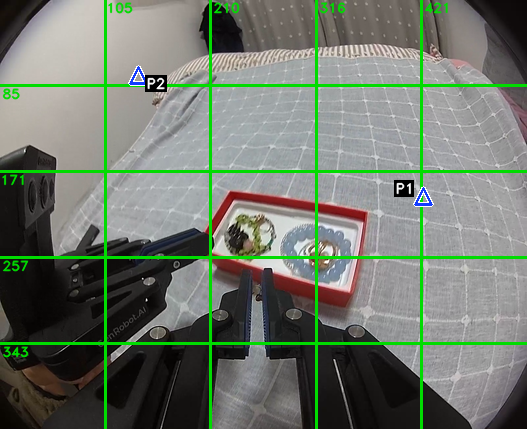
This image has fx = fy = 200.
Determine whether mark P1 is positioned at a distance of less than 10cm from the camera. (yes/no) no
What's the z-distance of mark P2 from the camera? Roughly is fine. Estimated at 125cm.
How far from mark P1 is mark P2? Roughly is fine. Around 213cm, point to point.
